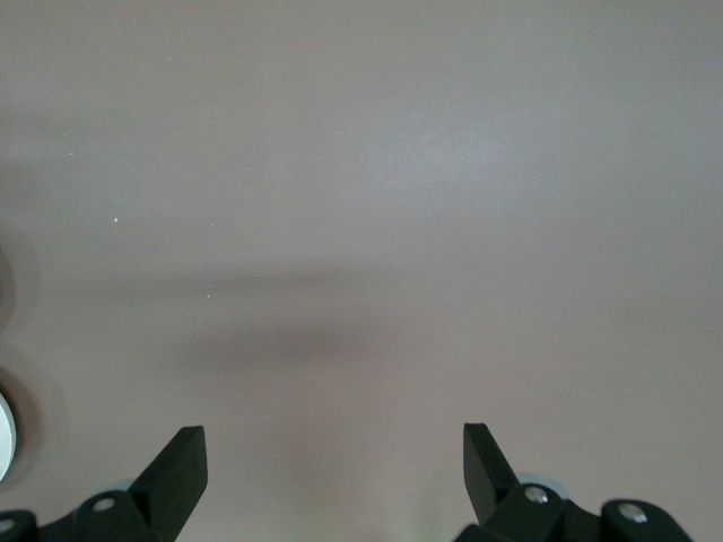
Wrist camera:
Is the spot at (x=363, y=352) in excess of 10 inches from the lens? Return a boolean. true
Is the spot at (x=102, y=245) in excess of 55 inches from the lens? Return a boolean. false
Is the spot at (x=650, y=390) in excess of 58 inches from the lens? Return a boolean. false
